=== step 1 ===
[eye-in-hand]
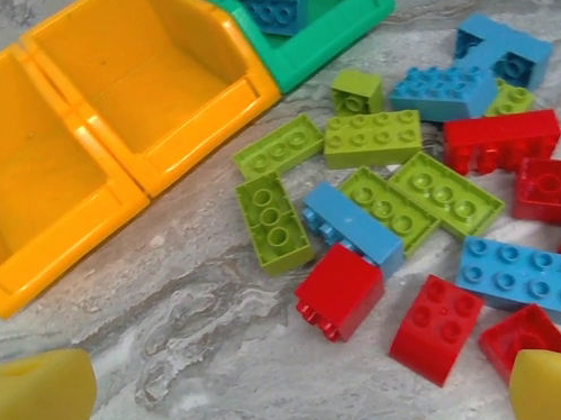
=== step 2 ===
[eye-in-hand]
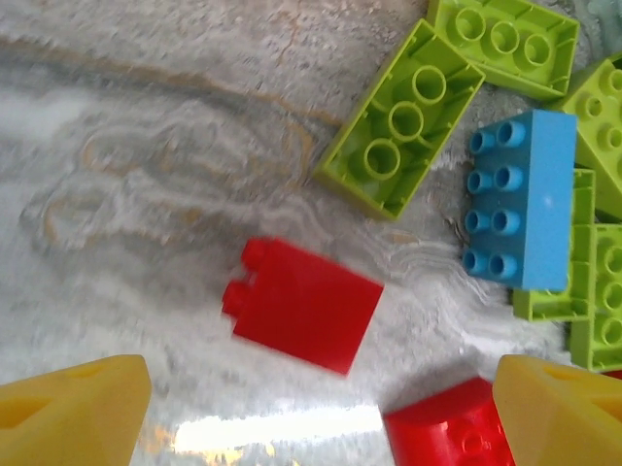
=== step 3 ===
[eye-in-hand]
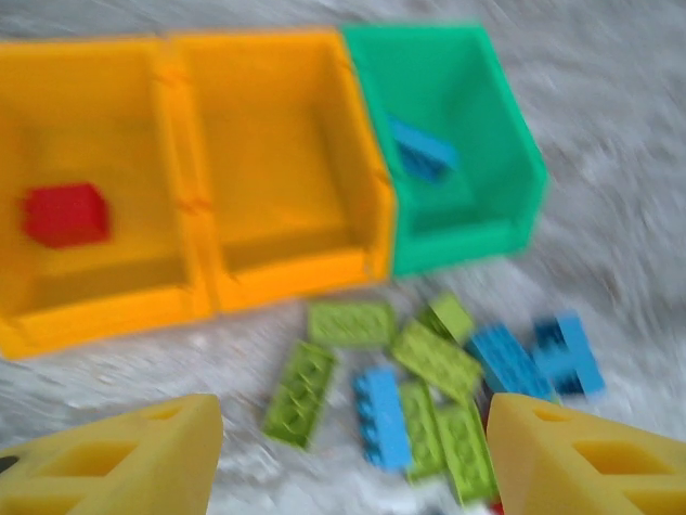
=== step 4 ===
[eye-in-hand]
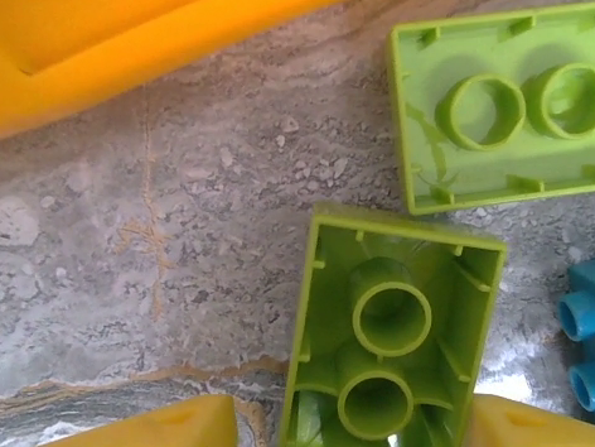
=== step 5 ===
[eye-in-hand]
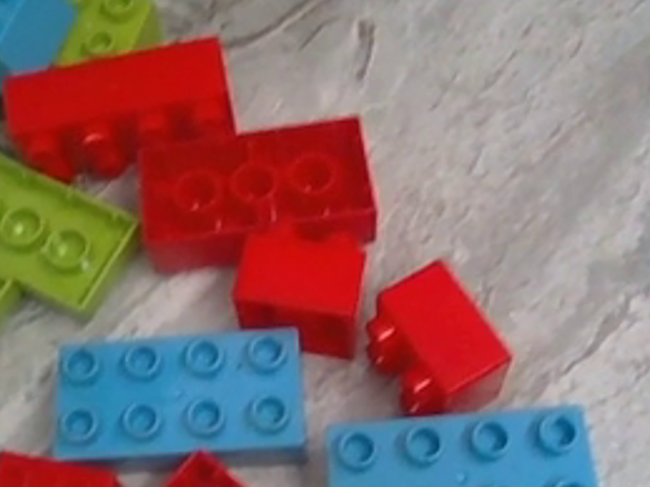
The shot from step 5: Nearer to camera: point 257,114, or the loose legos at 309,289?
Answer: The loose legos at 309,289
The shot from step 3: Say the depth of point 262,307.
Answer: 313mm
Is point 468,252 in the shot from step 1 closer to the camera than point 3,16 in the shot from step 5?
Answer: Yes
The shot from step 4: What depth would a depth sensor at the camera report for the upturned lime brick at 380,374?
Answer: 86mm
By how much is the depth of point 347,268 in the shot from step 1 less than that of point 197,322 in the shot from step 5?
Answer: 40mm
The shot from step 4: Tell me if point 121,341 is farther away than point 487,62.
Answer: Yes
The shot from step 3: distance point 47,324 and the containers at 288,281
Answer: 141mm
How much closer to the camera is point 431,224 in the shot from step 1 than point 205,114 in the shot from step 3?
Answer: 72mm
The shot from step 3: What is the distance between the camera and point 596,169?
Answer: 420mm
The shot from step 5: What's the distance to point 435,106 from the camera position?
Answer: 309mm
